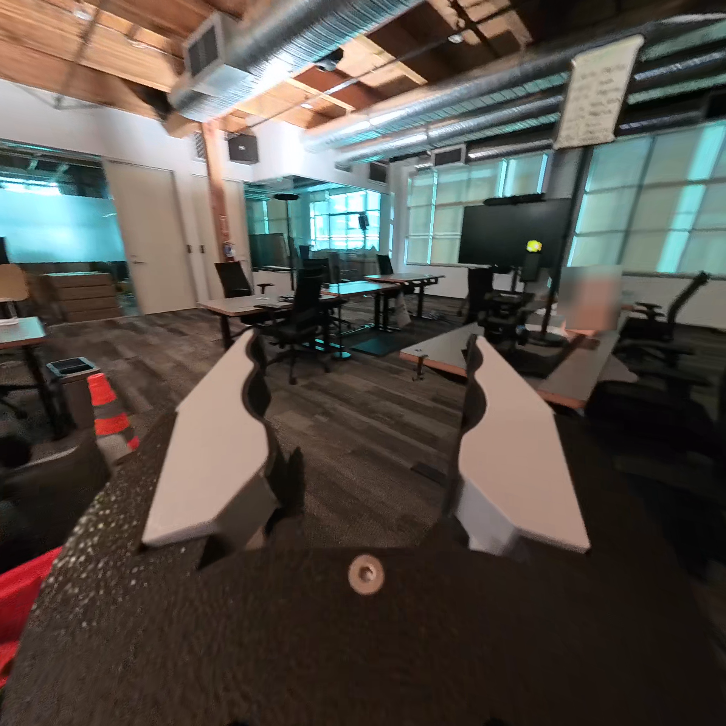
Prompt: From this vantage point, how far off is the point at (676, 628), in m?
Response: 0.05 m

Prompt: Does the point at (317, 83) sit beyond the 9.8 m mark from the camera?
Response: no

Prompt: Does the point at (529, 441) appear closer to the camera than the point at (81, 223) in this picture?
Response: yes

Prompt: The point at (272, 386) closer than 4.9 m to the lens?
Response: yes

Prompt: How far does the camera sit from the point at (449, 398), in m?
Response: 2.52 m

